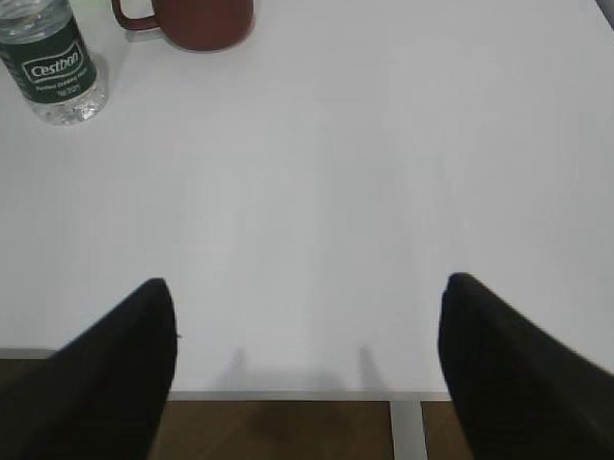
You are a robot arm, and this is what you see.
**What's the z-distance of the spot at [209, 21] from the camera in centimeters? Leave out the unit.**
43.1

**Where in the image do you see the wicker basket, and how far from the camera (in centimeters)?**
Can't see any wicker basket.

